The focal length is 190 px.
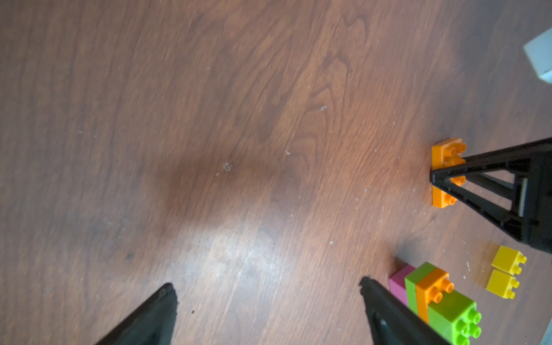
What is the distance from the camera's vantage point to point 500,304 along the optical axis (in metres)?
0.314

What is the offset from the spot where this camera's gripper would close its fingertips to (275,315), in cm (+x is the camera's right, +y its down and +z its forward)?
(0.3, 5.9, 6.9)

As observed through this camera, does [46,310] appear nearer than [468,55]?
Yes

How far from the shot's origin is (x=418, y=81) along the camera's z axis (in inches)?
6.99

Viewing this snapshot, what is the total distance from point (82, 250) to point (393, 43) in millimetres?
259

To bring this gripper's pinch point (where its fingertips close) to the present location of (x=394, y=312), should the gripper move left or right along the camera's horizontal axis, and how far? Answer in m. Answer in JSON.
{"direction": "right", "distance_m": 0.045}

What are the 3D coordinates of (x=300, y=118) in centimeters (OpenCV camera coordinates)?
(2.2, -4.2, 14.3)

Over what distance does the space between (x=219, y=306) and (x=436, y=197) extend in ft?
0.774

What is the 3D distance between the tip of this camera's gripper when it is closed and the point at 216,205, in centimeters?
6.2

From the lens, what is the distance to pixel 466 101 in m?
0.204

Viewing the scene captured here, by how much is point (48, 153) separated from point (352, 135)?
0.193 m

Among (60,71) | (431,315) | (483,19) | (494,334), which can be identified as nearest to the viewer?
(60,71)

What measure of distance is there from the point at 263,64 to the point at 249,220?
0.102 metres

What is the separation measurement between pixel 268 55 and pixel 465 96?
220 mm

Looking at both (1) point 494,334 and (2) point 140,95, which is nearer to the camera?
(2) point 140,95

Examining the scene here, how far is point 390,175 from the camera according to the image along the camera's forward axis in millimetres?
184

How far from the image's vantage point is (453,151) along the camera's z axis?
0.195 m

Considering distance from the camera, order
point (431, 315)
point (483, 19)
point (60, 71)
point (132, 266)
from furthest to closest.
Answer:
point (483, 19)
point (431, 315)
point (132, 266)
point (60, 71)

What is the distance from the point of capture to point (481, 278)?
0.910ft

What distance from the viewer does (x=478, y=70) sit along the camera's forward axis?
204mm

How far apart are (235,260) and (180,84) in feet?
0.381

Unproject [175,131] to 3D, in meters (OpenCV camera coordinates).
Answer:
(-0.058, -0.026, 0.117)

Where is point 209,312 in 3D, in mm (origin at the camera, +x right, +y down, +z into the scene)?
(-46, 93, 143)

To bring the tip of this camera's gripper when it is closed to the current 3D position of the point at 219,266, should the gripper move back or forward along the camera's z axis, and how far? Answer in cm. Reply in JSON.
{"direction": "forward", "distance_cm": 4.5}

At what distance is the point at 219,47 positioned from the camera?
0.118 m

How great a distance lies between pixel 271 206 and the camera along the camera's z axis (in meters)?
0.147

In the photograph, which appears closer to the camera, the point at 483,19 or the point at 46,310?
the point at 46,310
